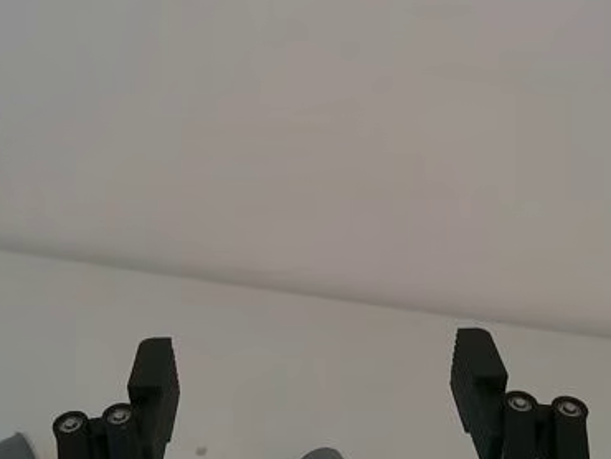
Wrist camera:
Q1. Give me the depth of pixel <33, 27>.
[1] 82.4 cm
[2] 58.7 cm
[3] 41.8 cm
A1. [3] 41.8 cm

Q2. Find the depth of pixel <306, 98>.
[1] 41.3 cm
[2] 21.0 cm
A2. [1] 41.3 cm

Q3. Which is nearer in depth, pixel <446, 32> or pixel <263, 291>?
[1] pixel <263, 291>
[2] pixel <446, 32>
A3. [2] pixel <446, 32>

